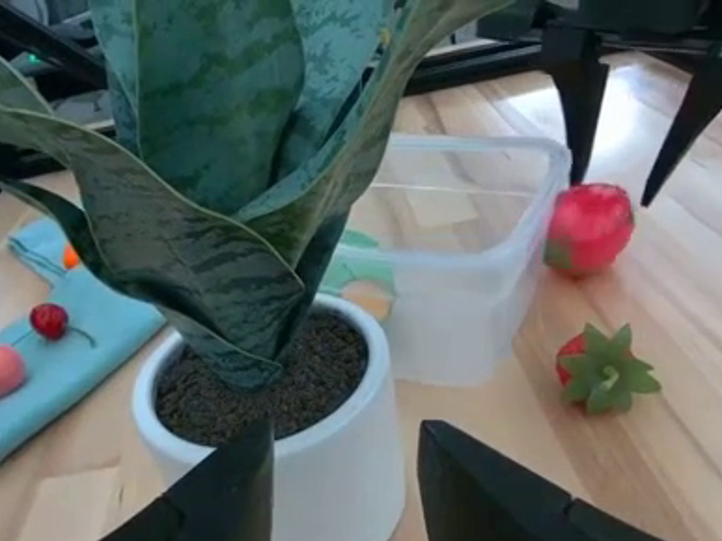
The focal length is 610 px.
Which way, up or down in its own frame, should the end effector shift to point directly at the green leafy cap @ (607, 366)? Down.
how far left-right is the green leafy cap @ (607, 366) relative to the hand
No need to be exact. Right: 121 millimeters.
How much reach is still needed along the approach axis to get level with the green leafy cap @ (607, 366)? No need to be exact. 142 millimeters.
